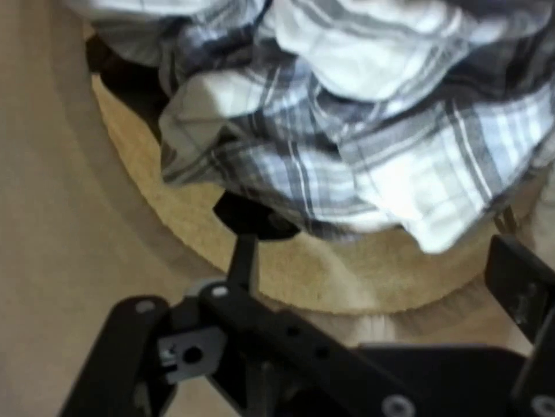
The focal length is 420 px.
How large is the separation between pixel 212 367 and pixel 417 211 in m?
0.166

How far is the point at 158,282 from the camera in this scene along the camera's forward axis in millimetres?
293

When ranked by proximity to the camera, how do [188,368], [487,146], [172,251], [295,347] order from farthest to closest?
[172,251] > [487,146] > [188,368] > [295,347]

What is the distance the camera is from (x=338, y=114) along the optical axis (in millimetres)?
200

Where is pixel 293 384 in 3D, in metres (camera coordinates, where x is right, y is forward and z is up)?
(0.003, 0.084, -0.035)

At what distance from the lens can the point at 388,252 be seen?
41.1 cm

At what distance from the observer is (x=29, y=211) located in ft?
0.652

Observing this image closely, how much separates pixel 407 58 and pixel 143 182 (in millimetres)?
212

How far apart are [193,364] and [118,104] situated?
0.236m

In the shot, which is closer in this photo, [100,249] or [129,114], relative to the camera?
[100,249]

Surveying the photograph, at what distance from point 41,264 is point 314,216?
156 millimetres

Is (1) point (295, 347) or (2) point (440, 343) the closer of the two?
(1) point (295, 347)

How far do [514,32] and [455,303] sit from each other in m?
0.237

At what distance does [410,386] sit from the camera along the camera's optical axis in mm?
81

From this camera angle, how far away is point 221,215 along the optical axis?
0.391 metres

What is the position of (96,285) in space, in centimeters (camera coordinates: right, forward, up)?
(-9.8, 23.6, -4.2)

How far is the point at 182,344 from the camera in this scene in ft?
0.369

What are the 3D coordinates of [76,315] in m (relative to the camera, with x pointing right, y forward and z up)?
(-0.098, 0.211, -0.052)

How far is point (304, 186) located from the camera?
0.872ft

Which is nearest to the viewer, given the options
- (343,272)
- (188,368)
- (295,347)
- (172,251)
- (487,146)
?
(295,347)

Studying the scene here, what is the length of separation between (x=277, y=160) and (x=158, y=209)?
0.109m

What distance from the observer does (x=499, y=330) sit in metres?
0.310

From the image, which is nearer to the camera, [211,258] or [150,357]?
[150,357]
